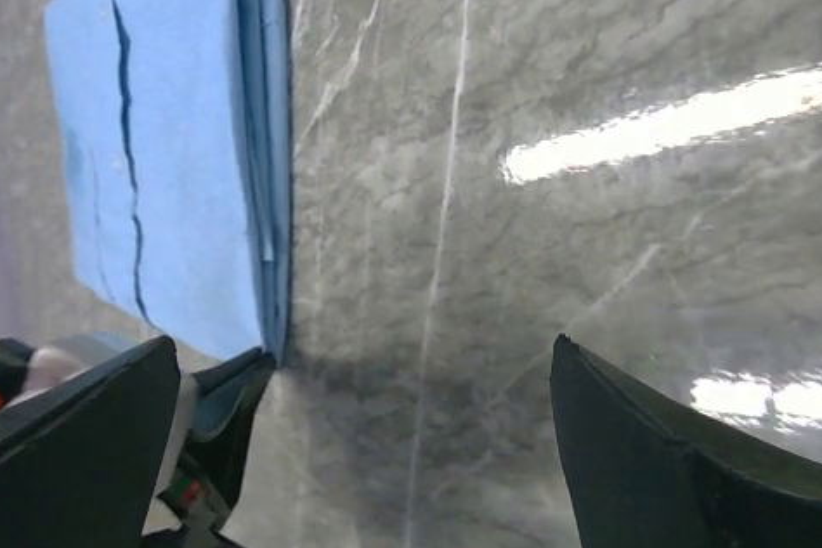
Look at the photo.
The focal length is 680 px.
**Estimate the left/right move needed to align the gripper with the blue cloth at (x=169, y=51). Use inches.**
4.2 in left

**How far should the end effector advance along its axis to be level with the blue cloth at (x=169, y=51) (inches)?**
8.9 in

